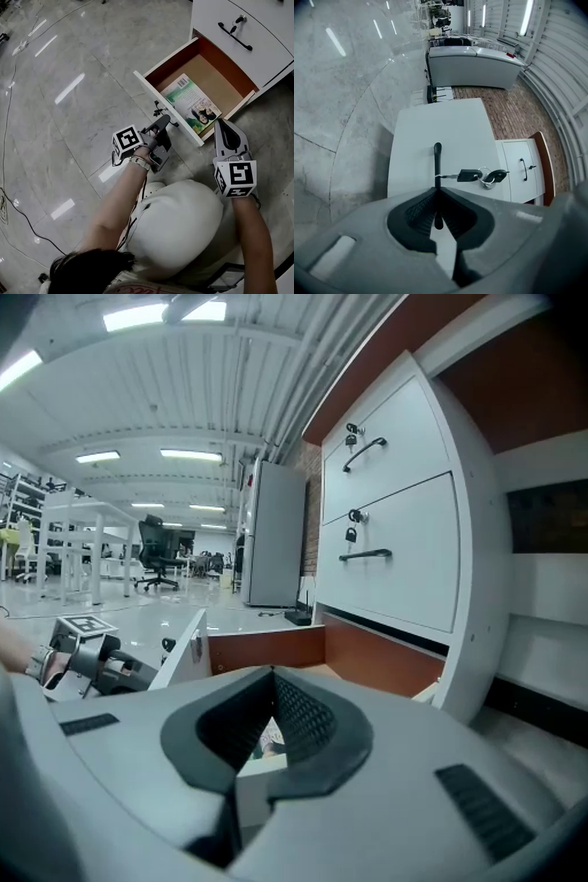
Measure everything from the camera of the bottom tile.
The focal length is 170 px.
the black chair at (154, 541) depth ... 2.11 metres
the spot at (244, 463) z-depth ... 3.14 metres
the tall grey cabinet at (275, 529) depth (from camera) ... 1.65 metres
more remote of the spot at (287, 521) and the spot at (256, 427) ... the spot at (256, 427)
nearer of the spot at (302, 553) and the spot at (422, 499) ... the spot at (422, 499)
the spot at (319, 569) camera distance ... 0.42 metres
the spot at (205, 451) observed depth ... 2.47 metres
